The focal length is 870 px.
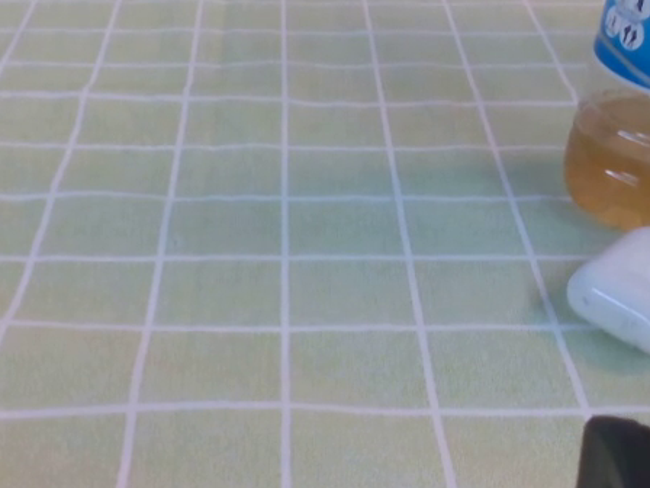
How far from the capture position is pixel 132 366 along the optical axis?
1.083ft

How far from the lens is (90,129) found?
0.47m

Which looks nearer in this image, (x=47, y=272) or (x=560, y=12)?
(x=47, y=272)

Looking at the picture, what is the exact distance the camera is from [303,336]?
13.56 inches

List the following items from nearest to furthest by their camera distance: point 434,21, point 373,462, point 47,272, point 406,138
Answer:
point 373,462
point 47,272
point 406,138
point 434,21

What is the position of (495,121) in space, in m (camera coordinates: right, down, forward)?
(0.092, -0.066, 0.479)

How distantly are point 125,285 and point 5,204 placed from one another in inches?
3.45

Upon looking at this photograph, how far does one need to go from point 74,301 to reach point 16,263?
38mm

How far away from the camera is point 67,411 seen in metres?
0.31

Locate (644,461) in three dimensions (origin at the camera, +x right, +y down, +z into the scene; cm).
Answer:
(3.5, 2.4, 9.6)

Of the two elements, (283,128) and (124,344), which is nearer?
(124,344)

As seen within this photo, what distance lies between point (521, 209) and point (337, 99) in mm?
134

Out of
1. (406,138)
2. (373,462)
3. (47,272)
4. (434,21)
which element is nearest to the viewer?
(373,462)

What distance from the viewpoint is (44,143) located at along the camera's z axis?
17.90 inches

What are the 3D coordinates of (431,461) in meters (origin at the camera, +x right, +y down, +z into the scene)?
(0.037, 0.074, 0.297)

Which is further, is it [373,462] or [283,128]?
[283,128]

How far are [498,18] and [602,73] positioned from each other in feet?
0.68

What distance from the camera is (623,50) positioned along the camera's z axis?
371 mm

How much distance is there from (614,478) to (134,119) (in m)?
0.41

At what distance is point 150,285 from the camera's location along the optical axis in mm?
367

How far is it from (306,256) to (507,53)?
232mm

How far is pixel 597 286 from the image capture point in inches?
13.28

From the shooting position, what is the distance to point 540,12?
0.59m
